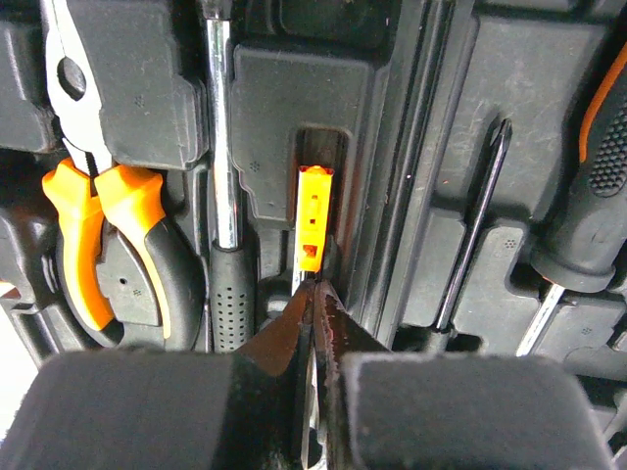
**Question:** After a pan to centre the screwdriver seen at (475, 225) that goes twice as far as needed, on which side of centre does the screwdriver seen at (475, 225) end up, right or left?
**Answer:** left

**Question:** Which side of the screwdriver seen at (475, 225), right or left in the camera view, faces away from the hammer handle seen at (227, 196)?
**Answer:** right

